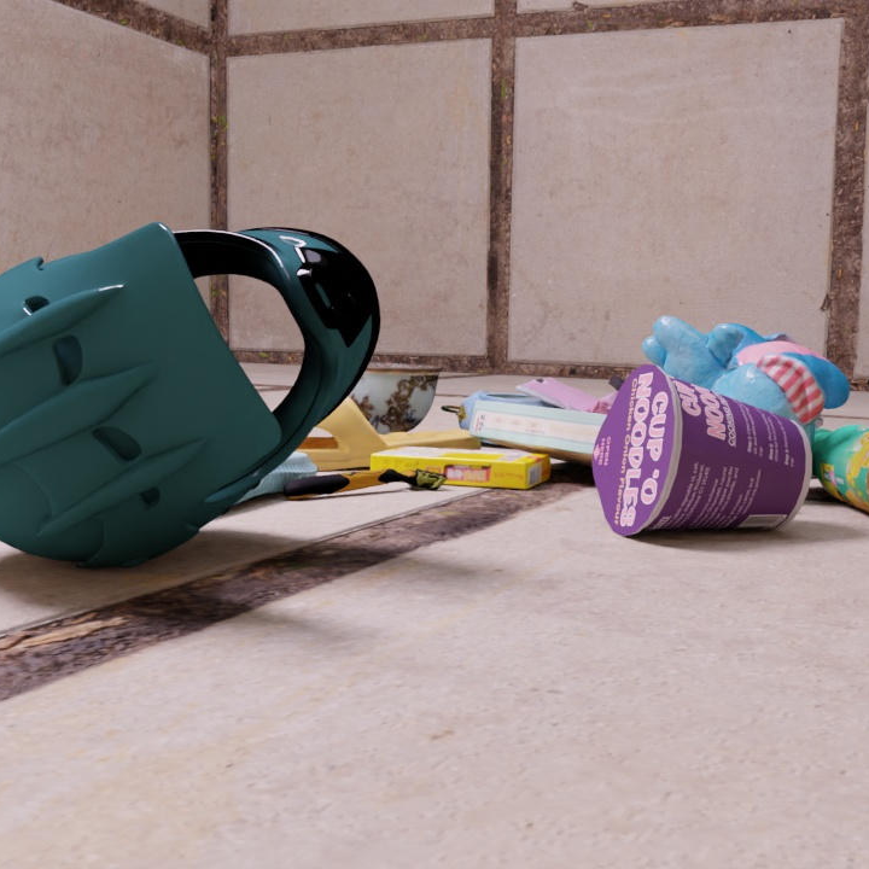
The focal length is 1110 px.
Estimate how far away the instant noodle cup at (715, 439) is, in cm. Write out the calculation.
Endpoints: (592, 452), (810, 452)
Physical span ≈ 15.9 cm
Span in pixels = 810 - 592 = 218 px
Depth = focal length * physical span / span in pixels = 1110 * 15.9 / 218 = 81.0 cm
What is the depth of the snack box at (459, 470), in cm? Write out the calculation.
Endpoints: (370, 460), (550, 471)
Physical span ≈ 16.7 cm
Span in pixels = sqrt((550 - 370)^2 + (471 - 460)^2) = 180 px
Depth = focal length * physical span / span in pixels = 1110 * 16.7 / 180 = 103.0 cm
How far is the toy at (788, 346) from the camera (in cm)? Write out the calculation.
Endpoints: (716, 327), (848, 381)
Physical span ≈ 15.8 cm
Span in pixels = sqrt((848 - 716)^2 + (381 - 327)^2) = 143 px
Depth = focal length * physical span / span in pixels = 1110 * 15.8 / 143 = 122.6 cm
